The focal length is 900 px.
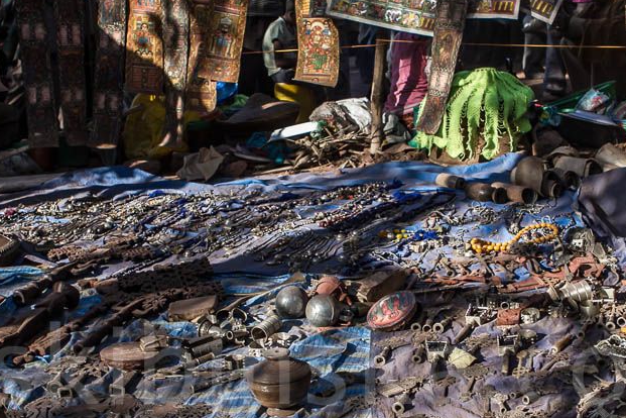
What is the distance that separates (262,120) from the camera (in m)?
11.4

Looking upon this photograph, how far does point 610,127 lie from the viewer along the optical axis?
32.0 ft

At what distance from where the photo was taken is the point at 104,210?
30.0ft

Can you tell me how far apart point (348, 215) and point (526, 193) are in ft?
5.36

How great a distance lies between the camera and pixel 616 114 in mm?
10402

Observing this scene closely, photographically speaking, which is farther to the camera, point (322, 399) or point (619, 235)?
point (619, 235)

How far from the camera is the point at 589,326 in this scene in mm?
5785

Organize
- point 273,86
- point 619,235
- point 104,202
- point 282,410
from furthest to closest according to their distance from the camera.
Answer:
point 273,86, point 104,202, point 619,235, point 282,410

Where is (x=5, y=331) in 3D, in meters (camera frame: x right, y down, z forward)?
(-2.05, 0.82, 6.11)

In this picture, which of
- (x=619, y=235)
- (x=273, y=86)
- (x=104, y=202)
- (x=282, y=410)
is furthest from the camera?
(x=273, y=86)

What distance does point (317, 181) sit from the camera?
31.4 ft

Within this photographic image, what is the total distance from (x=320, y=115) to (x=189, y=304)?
4.83 m

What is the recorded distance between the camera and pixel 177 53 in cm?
939

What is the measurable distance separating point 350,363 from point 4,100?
289 inches

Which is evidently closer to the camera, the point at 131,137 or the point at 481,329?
the point at 481,329

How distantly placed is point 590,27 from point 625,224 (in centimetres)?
567

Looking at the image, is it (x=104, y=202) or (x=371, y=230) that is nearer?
(x=371, y=230)

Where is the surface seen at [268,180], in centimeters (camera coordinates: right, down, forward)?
(-48, -31, 976)

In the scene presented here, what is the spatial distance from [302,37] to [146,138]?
2773 millimetres

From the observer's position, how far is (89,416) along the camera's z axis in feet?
16.8

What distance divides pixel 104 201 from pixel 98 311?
317 centimetres

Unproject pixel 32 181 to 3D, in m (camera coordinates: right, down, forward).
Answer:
(-3.04, -0.30, 9.96)

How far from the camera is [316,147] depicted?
34.1 ft
